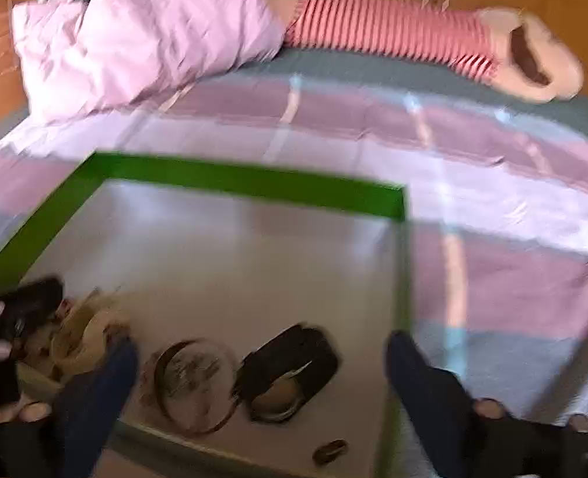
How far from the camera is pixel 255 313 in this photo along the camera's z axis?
25.8 centimetres

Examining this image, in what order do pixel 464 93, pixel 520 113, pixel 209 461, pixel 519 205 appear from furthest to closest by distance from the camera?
pixel 464 93
pixel 520 113
pixel 519 205
pixel 209 461

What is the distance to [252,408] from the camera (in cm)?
19.2

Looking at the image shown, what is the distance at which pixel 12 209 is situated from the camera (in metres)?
0.337

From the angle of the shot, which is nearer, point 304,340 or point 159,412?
point 304,340

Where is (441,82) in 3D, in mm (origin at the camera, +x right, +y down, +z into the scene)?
(327, -338, 684)

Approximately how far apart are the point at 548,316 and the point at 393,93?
458 mm

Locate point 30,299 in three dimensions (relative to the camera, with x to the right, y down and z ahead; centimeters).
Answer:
(-10.9, 2.5, 11.9)

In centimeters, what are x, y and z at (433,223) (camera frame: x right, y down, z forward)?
(13.8, -1.6, 33.7)

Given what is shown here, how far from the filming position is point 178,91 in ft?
1.904

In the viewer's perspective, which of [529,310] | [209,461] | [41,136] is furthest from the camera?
[41,136]

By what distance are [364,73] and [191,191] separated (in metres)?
0.538

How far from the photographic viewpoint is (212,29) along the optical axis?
58.3 cm

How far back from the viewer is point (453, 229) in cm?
33.1

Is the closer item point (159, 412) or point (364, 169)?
point (159, 412)

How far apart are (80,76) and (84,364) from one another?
1.714ft

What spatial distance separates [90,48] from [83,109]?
0.405 feet

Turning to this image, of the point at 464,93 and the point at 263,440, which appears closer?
the point at 263,440

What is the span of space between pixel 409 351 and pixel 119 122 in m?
0.540

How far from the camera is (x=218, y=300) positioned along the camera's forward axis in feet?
0.870

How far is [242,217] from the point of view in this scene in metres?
0.304

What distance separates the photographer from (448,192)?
378 mm

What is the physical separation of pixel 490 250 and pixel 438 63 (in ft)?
2.263
